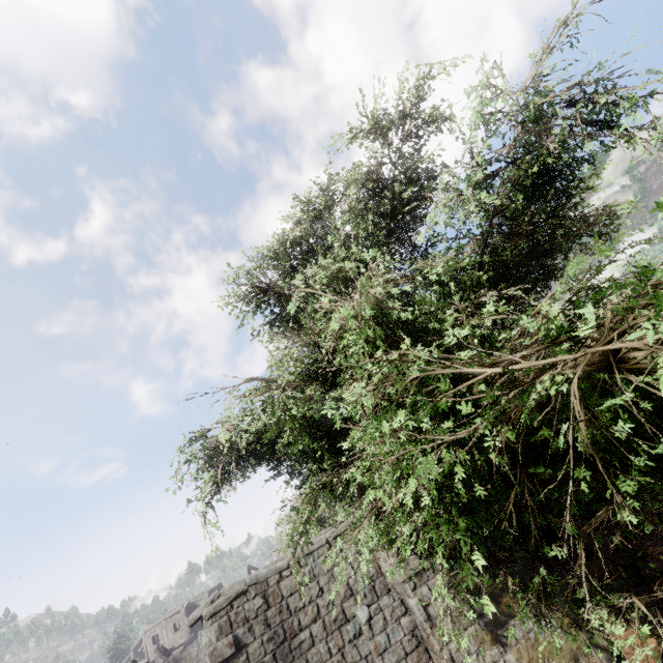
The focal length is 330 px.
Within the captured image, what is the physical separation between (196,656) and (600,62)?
43078 millimetres

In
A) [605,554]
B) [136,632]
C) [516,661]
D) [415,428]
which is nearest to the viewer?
[415,428]

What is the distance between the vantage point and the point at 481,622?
27.3ft

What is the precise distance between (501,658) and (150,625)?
4733 cm

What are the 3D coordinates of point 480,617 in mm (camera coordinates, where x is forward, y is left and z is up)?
(8375, -3756, -7237)

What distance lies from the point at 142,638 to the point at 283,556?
1819 inches

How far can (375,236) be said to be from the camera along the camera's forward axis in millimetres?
6922

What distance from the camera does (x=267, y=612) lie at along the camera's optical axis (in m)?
8.92

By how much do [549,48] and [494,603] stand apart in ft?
37.5

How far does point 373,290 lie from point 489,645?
33.4 ft

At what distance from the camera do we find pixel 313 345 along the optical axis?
400 cm

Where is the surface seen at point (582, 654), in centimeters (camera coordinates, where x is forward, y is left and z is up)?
(823, -623, -801)

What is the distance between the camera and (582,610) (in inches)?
126

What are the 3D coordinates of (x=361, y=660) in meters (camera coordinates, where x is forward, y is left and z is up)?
(8.64, -0.77, -8.57)

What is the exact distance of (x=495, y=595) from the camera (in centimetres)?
866

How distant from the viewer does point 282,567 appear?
9461 mm

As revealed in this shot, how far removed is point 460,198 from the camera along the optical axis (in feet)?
14.6

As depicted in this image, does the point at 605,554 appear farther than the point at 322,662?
Yes

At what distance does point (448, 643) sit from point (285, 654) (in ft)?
13.5

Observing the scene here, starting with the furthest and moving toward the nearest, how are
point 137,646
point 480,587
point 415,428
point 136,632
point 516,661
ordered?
point 136,632, point 137,646, point 516,661, point 480,587, point 415,428

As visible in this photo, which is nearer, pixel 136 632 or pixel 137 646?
pixel 137 646

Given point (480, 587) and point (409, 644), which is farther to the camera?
point (409, 644)

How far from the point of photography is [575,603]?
17.4ft
